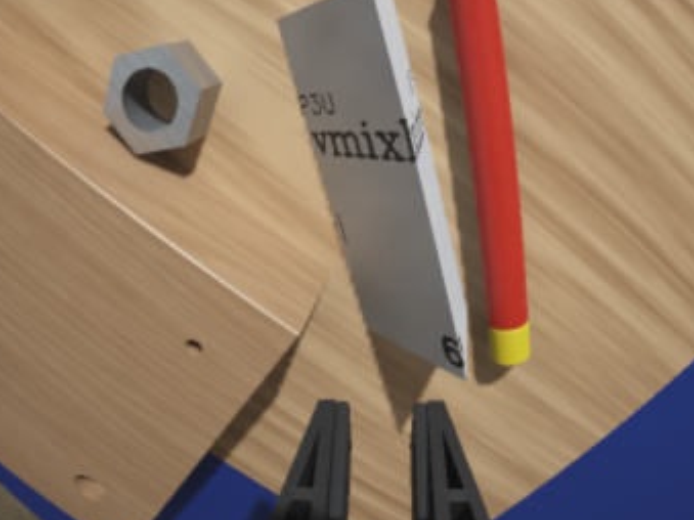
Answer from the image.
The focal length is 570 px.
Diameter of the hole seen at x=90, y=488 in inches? 0.6
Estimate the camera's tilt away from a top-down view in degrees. 27
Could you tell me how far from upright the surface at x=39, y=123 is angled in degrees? 0
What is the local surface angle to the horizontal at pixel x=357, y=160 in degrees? 48
